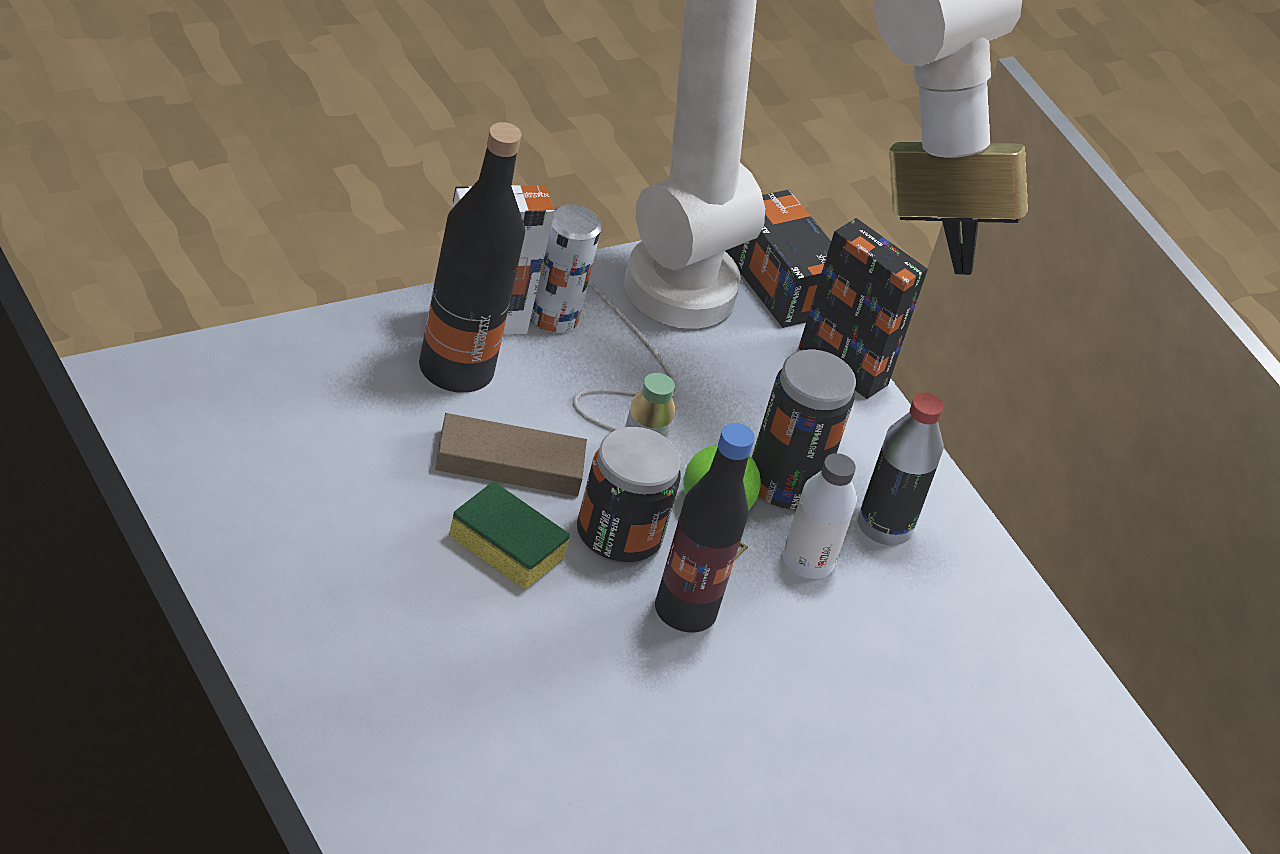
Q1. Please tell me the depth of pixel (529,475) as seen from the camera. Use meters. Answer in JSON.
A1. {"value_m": 3.00}

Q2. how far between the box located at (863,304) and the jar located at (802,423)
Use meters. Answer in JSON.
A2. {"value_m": 0.22}

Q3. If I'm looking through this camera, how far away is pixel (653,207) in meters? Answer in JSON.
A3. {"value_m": 3.16}

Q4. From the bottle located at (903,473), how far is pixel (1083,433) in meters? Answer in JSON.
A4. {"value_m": 0.48}

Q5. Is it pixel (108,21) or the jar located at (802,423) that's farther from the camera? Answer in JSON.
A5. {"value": "pixel (108,21)"}

